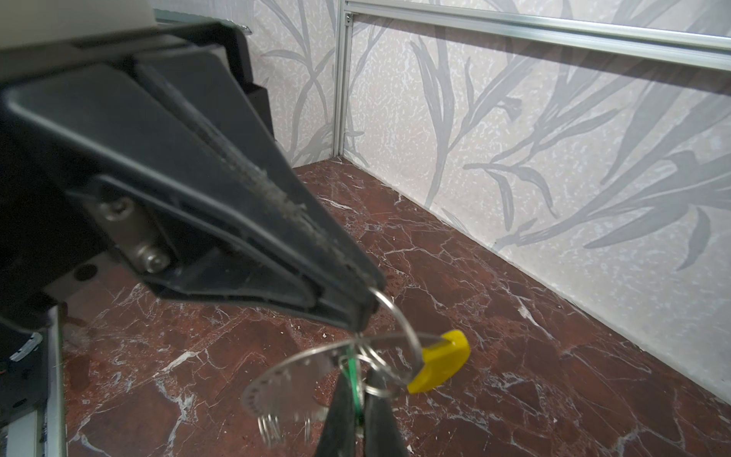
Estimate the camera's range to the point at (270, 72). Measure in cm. The point at (270, 72) sits about 67.6 cm away.
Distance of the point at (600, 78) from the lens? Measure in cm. Its depth is about 42.8 cm.
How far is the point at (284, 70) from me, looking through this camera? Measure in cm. The point at (284, 70) sits about 69.7 cm away.
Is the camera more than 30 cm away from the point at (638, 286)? Yes.
